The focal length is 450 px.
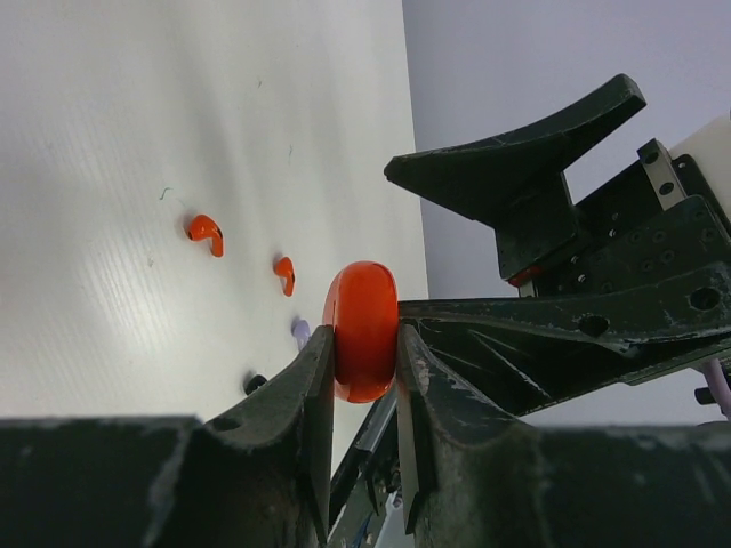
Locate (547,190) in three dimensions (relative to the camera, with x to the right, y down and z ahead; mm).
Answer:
(93, -44, 235)

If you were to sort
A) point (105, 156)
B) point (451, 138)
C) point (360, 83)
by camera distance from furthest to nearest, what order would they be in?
point (451, 138), point (360, 83), point (105, 156)

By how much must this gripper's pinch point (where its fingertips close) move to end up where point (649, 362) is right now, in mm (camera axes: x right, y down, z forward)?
(97, 12, 2)

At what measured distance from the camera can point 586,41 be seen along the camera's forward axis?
61.5 cm

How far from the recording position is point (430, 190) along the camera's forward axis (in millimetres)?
239

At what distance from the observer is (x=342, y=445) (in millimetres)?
460

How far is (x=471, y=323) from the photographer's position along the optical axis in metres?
0.167

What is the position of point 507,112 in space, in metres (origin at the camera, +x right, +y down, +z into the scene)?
(0.208, -0.248, 0.684)

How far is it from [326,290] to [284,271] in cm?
8.7

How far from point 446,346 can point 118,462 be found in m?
0.155

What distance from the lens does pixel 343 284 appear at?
143 millimetres

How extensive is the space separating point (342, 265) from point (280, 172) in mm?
135

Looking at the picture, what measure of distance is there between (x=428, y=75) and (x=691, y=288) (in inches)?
25.41

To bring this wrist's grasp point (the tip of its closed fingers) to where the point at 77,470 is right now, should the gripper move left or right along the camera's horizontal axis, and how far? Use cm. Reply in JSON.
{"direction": "left", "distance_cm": 1.9}

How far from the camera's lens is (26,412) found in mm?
176

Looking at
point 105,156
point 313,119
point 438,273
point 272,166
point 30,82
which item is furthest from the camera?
point 438,273

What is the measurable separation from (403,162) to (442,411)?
168 mm

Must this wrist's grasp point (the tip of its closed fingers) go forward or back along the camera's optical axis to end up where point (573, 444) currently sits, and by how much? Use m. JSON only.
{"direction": "back", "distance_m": 0.116}

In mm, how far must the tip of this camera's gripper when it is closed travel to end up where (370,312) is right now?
15

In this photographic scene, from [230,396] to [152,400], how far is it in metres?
0.065

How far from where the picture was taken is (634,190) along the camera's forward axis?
204 mm

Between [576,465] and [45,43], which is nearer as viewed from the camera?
[576,465]

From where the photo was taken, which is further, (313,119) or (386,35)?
(386,35)

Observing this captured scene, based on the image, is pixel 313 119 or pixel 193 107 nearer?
pixel 193 107

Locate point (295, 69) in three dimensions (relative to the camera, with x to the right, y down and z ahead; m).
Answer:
(-0.063, -0.166, 0.361)

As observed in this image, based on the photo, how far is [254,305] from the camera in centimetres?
31.5

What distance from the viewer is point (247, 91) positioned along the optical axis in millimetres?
304
